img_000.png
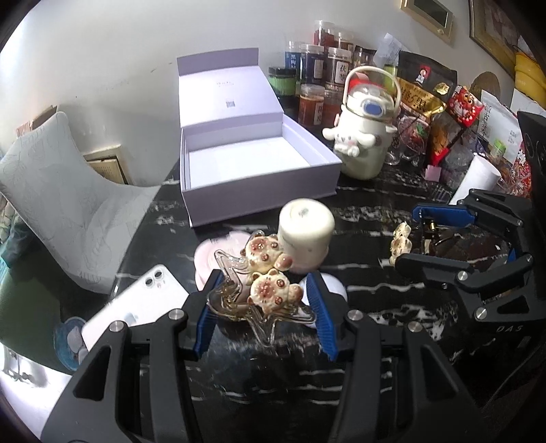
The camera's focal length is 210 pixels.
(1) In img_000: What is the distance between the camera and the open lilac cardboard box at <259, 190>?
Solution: Around 0.27m.
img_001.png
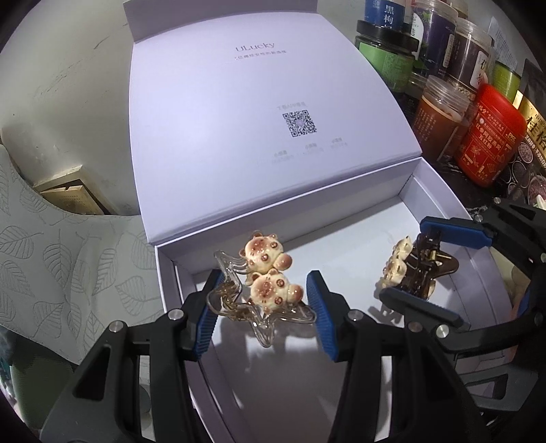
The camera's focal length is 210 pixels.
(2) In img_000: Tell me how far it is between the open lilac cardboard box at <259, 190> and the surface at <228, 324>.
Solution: Around 0.16m.
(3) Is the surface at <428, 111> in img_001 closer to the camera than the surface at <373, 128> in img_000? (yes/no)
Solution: Yes.
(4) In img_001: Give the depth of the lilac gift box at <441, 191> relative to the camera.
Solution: Around 0.13m.
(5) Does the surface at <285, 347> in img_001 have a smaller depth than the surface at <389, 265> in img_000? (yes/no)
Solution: Yes.
